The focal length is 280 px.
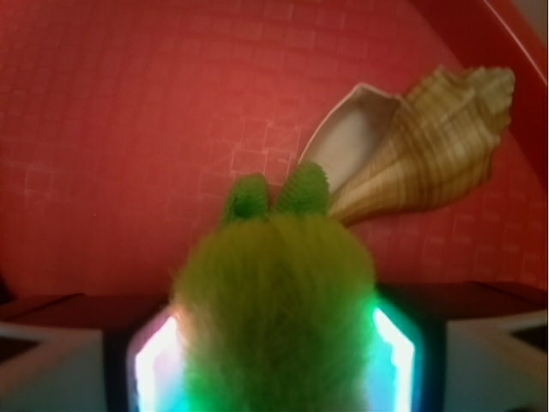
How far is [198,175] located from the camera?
0.09 metres

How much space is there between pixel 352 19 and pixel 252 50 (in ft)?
0.11

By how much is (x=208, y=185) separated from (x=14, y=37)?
3.70 inches

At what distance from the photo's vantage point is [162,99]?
8.7 cm

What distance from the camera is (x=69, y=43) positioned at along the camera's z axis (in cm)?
8.9

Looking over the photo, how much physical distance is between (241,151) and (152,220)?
3.5cm

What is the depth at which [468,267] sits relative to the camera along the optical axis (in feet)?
0.27

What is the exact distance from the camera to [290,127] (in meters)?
0.09

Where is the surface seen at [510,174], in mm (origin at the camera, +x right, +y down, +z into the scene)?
(78, -11, 82)

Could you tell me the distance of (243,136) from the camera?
0.09 metres

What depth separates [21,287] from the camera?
0.09 m

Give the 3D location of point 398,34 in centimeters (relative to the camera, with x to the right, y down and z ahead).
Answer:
(4.3, -5.5, 8.4)

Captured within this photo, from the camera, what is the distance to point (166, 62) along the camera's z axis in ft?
0.29

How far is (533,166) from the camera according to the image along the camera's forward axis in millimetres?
81

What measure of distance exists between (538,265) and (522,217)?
0.02 metres

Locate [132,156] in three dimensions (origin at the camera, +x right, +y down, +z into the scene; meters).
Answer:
(-0.040, -0.017, 0.087)

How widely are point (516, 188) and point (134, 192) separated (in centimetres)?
12.0

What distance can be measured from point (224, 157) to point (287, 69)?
0.03 m
